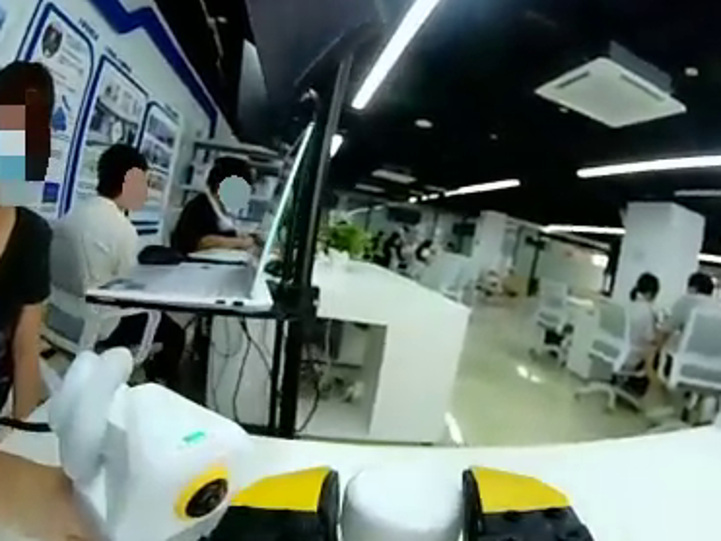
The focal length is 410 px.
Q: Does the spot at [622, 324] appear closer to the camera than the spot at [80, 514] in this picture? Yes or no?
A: no
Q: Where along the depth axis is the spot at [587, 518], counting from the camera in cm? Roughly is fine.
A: 34 cm
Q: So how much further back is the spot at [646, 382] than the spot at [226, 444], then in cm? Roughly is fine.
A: 259 cm
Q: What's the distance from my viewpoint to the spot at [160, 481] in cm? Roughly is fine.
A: 13 cm
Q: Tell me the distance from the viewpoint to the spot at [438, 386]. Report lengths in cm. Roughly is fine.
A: 194 cm
